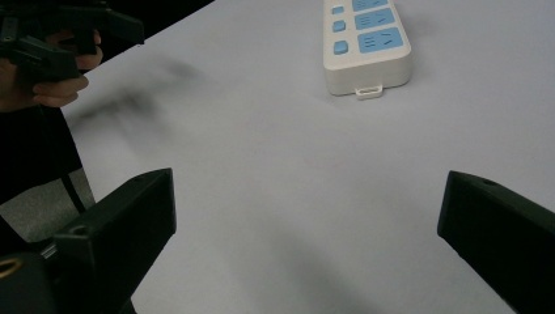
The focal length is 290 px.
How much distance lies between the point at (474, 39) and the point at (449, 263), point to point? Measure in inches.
~8.3 in
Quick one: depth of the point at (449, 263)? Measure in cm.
~14.4 cm
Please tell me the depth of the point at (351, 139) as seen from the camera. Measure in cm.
~21.8 cm
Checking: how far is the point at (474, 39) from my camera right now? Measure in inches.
~9.9 in
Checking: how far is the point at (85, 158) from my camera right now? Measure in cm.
~31.1 cm
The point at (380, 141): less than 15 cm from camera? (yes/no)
no
